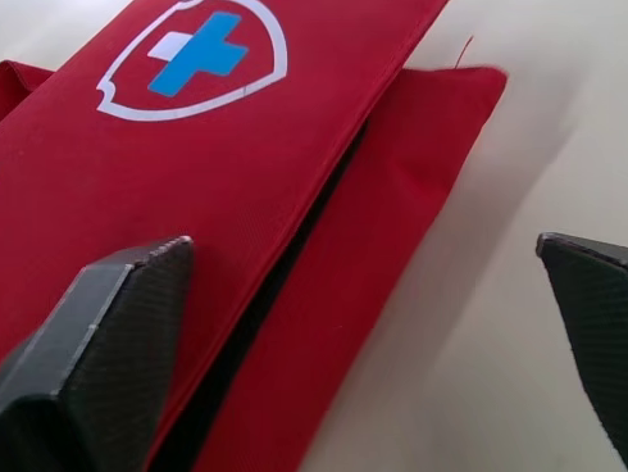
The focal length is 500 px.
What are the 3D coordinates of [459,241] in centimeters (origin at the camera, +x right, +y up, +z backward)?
(3.8, -0.1, -13.0)

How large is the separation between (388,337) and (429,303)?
1.3cm

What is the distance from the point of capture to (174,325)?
0.092 meters

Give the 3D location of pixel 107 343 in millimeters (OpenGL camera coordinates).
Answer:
(-27, -14, -65)

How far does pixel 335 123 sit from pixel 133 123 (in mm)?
61

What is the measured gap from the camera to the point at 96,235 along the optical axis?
0.119 meters

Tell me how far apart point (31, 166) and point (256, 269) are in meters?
0.088

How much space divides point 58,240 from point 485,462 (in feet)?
0.357

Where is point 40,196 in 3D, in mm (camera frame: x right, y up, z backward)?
(-74, 11, -134)

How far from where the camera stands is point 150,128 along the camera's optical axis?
134 millimetres

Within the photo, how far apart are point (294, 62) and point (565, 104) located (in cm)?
8.1

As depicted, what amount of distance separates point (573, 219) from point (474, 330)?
3.8 centimetres

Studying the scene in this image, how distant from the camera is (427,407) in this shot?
4.19 inches

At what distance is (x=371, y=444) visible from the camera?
106mm

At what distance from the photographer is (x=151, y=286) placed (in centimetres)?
8.0

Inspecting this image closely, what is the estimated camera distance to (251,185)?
0.362ft

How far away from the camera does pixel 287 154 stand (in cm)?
11.2

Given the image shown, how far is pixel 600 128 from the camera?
0.135 meters
